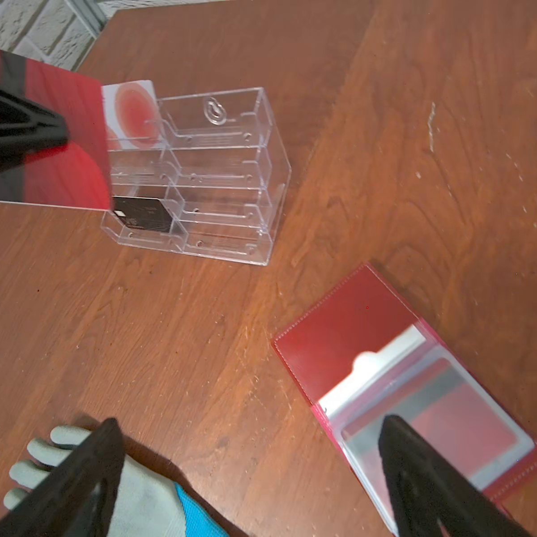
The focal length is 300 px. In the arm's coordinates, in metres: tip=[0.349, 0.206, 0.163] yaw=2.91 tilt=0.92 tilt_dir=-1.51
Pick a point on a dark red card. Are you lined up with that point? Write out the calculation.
Dark red card: pixel (81, 177)
Spot straight below the gripper: (318, 411)
Gap right in the image ≈ -0.081 m
Gap up in the image ≈ 0.102 m
Image right, in the arm's axes = (cos(yaw), sin(yaw)) = (cos(2.91), sin(2.91)) = (-0.973, 0.230)
Image up, in the arm's axes = (-sin(yaw), cos(yaw)) = (-0.230, -0.973)
Move = gap right * image right + gap up * image up = -0.081 * (-0.973, 0.230) + 0.102 * (-0.230, -0.973) = (0.055, -0.118) m
Goal = tip + move = (0.349, 0.206) + (0.055, -0.118) = (0.404, 0.088) m
Length of the move = sqrt(0.055^2 + (-0.118)^2) = 0.130 m
Lined up (within 0.02 m)? 0.130 >= 0.02, so no
